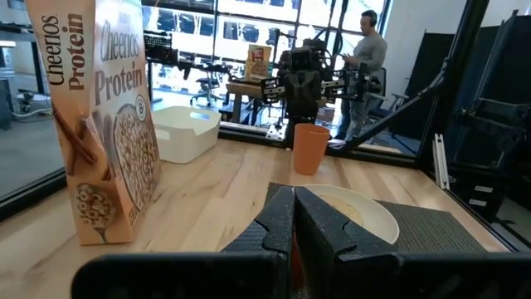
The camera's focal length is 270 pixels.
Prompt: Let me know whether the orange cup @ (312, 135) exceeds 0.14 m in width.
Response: no

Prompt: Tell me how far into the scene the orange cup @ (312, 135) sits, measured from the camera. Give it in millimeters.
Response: 566 mm

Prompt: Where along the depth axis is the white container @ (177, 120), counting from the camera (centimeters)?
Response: 70.1 cm

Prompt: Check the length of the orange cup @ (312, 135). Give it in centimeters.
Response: 11.6 cm

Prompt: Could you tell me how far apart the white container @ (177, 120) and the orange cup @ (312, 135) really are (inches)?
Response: 14.1 in

